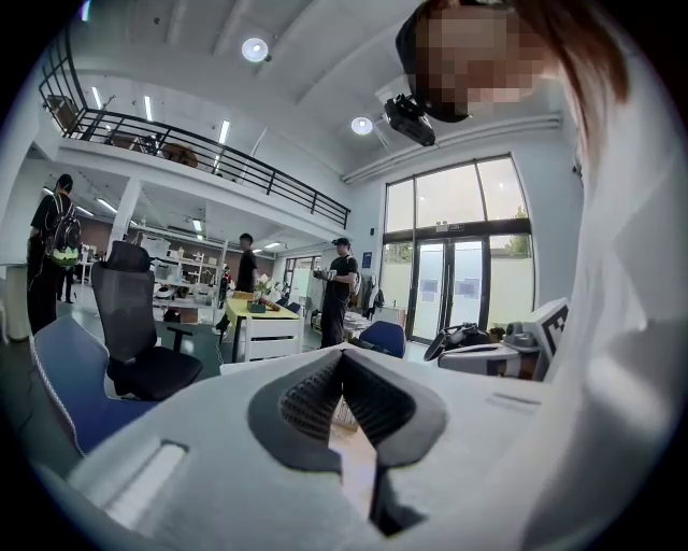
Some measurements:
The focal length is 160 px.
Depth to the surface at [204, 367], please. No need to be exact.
134 centimeters
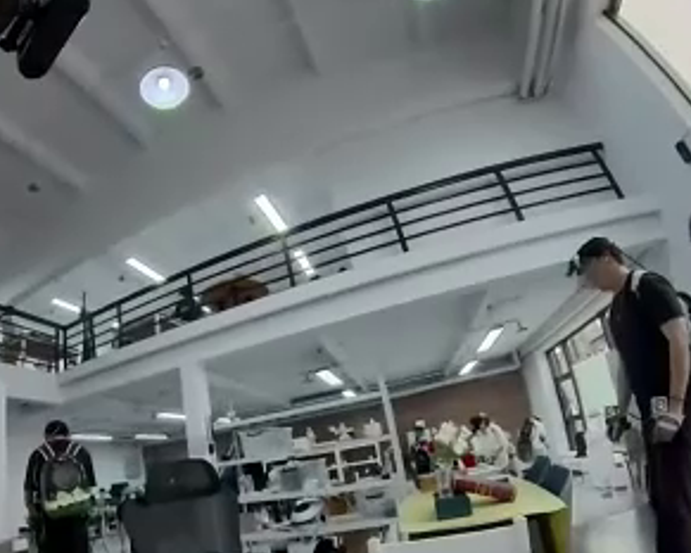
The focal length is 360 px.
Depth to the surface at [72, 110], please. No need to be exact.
403 centimeters
